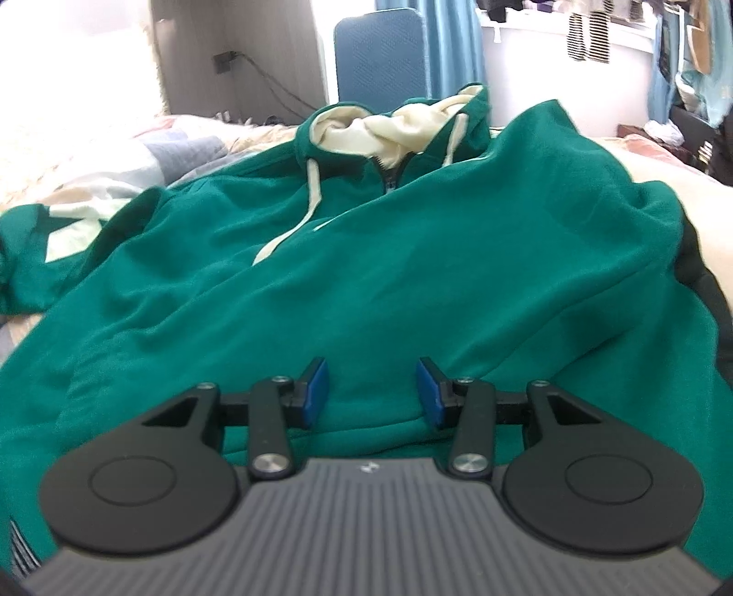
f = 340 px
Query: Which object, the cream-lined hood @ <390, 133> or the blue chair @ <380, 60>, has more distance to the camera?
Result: blue chair
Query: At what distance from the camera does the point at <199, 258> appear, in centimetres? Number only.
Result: 32.1
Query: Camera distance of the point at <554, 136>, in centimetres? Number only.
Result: 23.5
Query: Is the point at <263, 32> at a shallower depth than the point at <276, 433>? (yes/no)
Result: no
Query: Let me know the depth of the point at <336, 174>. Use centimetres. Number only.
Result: 39.8
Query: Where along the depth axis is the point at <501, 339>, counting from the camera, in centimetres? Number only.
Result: 16.3
